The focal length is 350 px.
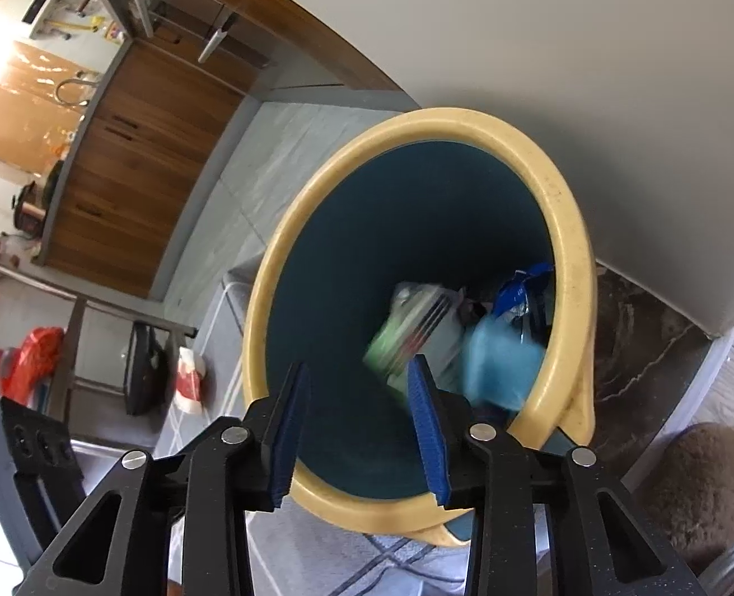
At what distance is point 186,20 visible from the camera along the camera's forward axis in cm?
56.0

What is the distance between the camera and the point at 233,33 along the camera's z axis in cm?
56.0

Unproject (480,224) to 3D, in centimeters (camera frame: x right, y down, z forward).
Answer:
(9.9, -6.3, 28.4)

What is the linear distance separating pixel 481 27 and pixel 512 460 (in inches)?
6.71

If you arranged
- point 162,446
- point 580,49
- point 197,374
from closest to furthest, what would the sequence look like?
point 580,49 < point 197,374 < point 162,446

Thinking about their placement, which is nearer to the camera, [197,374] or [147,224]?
[197,374]

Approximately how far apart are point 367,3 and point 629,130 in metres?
0.153

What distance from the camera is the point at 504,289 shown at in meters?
0.272

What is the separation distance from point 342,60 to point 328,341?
477mm

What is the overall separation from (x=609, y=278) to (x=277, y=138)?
3.745 ft

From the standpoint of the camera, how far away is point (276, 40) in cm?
52.0

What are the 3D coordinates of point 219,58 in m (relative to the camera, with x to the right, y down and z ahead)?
(-0.486, -0.789, 0.864)

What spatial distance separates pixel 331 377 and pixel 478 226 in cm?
19.0

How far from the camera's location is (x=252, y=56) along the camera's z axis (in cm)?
69.5

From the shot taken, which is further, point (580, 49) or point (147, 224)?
point (147, 224)

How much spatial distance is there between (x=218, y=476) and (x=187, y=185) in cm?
173.8

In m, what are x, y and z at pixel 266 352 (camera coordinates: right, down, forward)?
(-0.082, 0.045, 0.272)

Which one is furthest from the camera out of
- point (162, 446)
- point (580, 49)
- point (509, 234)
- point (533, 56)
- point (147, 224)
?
point (147, 224)

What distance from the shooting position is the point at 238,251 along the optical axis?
3.437 ft

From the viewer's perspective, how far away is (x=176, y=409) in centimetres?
47.9

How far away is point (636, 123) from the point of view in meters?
0.106

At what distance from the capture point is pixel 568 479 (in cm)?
6.3

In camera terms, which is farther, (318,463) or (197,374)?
(197,374)
